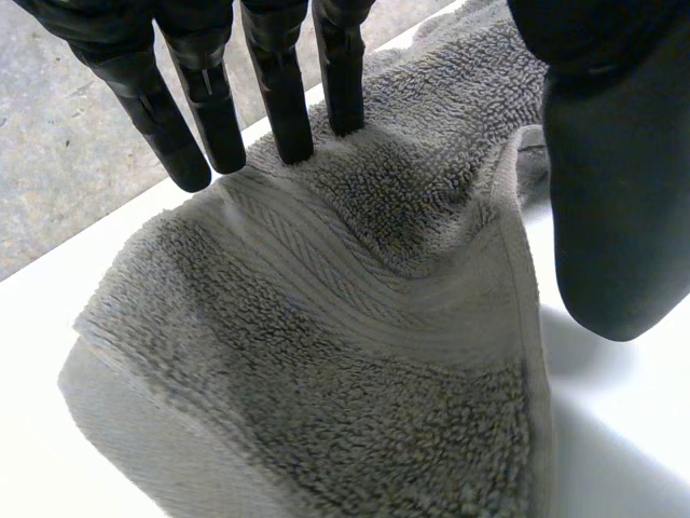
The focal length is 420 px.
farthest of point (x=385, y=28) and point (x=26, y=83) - Point (x=385, y=28).
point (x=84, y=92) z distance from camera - 53.0 centimetres.
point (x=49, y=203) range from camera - 54.8 centimetres.
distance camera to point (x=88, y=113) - 53.9 centimetres.
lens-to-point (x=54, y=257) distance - 54.0 centimetres.
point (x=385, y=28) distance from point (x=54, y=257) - 59.8 centimetres.
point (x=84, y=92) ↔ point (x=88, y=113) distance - 2.6 centimetres.
